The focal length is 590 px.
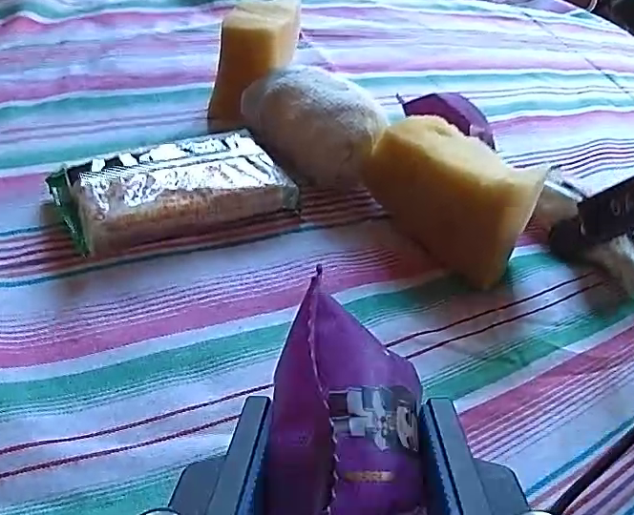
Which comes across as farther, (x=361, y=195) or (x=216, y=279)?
(x=361, y=195)

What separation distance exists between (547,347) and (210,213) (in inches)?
6.25

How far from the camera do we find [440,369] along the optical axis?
22.5 cm

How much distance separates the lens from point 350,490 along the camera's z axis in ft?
0.298

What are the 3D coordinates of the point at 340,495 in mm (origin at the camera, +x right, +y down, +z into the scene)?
(4, 39, 90)

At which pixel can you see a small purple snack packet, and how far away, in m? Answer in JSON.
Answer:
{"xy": [337, 384], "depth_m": 0.102}

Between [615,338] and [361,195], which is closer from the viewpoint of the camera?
[615,338]

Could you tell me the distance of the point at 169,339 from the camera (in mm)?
209

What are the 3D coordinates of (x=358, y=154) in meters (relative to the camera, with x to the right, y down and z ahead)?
(0.020, -0.049, 0.276)

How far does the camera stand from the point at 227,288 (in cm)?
23.4

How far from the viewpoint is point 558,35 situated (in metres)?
0.599

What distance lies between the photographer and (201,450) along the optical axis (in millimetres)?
180

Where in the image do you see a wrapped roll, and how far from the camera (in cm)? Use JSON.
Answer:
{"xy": [318, 122], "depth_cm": 28.0}

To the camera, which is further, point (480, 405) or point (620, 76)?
point (620, 76)

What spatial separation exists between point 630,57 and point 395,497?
71.5 cm

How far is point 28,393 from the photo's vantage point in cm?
17.6

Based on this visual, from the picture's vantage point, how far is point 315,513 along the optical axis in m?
0.092

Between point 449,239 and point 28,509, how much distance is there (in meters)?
0.202

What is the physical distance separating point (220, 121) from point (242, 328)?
0.148 meters
